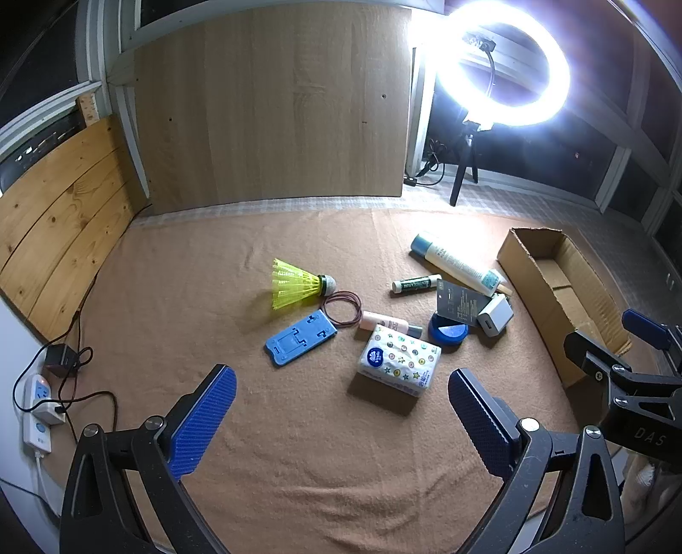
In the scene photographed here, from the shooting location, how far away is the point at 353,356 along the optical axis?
0.279 metres

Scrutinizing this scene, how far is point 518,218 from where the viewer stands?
1.609 ft

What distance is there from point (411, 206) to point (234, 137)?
0.360m

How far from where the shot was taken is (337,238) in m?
0.405

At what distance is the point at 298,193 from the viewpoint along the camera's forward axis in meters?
0.481

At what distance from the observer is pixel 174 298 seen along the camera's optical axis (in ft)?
1.053

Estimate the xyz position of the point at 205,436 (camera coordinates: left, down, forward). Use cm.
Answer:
(4.9, 5.3, 7.5)

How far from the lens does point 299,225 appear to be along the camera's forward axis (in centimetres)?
42.5

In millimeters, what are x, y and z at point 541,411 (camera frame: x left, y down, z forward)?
(-240, 146, 224)

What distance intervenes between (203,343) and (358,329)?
0.186 metres

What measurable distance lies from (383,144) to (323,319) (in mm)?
344

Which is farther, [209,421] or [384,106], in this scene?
[384,106]

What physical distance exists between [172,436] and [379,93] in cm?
51.1

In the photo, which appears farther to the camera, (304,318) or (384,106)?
(384,106)

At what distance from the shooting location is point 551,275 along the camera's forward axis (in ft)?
1.196

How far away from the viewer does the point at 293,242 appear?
1.303 feet

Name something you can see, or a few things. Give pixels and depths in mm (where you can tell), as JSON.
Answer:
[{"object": "yellow shuttlecock", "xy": [299, 284], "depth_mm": 294}, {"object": "brown blanket", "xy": [299, 448], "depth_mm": 214}, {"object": "white power strip", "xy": [39, 420]}, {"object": "thin red rubber band", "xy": [342, 308]}, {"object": "blue phone stand", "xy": [301, 338], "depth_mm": 285}, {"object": "small pink tube", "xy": [390, 323], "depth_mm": 286}]

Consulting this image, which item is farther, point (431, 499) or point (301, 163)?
point (301, 163)
